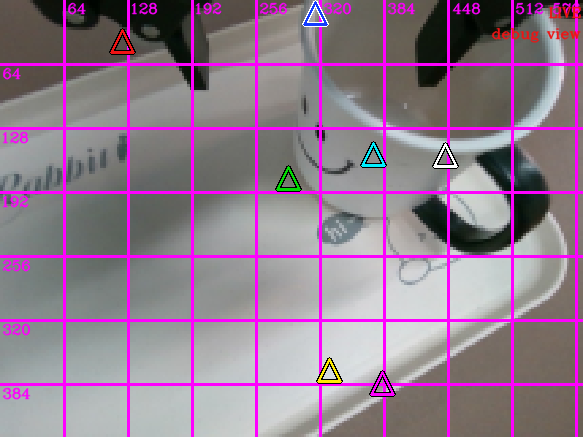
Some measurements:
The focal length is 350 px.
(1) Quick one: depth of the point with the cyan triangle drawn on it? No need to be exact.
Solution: 13cm
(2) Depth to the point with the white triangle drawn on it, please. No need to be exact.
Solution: 12cm
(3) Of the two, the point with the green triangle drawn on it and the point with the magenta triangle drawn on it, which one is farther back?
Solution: the point with the green triangle drawn on it
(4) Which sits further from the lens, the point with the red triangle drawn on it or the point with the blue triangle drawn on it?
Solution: the point with the red triangle drawn on it
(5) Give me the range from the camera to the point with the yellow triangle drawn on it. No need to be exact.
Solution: 17cm
